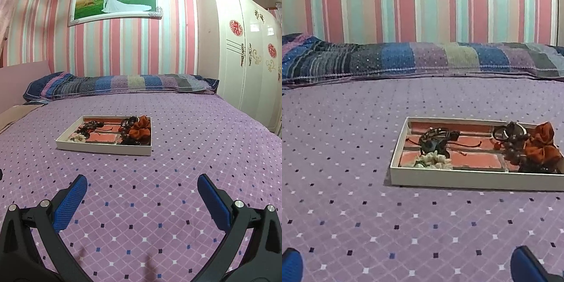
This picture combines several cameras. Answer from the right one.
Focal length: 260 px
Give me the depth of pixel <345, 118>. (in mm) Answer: About 755 millimetres.
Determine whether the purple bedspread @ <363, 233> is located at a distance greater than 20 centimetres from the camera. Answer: yes
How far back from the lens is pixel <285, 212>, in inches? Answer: Depth: 13.9 inches.
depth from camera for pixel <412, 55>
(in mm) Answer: Roughly 1265 millimetres from the viewpoint.
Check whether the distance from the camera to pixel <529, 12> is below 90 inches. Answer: yes
